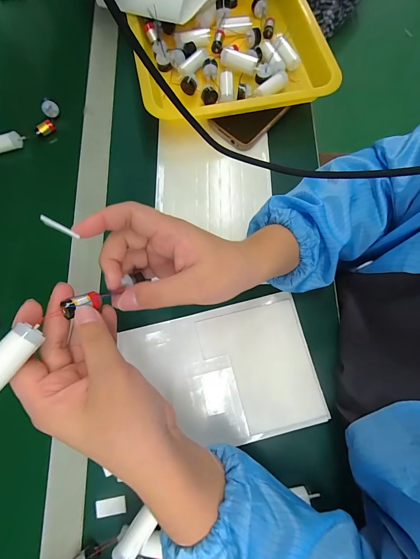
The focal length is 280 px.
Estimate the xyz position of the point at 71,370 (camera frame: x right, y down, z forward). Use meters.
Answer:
(-0.105, 0.069, 0.213)

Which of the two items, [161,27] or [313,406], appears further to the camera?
[161,27]

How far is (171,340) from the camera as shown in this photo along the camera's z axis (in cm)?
32.6

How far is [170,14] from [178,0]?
0.025 meters

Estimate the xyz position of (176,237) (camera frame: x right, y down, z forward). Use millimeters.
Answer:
(-27, -33, 225)

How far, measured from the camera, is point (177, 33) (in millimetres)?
409

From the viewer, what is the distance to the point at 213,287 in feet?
0.771

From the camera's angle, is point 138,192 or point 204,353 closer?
point 204,353

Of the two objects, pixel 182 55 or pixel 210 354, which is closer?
pixel 210 354

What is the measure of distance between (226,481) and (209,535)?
0.035 meters

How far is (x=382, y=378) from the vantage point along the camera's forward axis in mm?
247

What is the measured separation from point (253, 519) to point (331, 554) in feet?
0.217

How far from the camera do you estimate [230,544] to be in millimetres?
186

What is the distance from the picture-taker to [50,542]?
0.287 m

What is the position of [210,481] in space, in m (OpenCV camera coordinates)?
(0.000, 0.148, 0.206)

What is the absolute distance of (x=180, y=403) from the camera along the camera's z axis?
0.312 m

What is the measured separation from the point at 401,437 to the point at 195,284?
0.191 meters

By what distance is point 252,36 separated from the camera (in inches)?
16.03

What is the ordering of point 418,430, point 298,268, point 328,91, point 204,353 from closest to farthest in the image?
point 418,430 → point 298,268 → point 204,353 → point 328,91

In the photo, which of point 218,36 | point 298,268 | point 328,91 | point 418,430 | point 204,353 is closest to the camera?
point 418,430

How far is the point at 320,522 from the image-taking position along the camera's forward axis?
0.743ft

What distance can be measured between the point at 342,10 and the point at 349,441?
195.1cm

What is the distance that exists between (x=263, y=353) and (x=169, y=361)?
0.111m
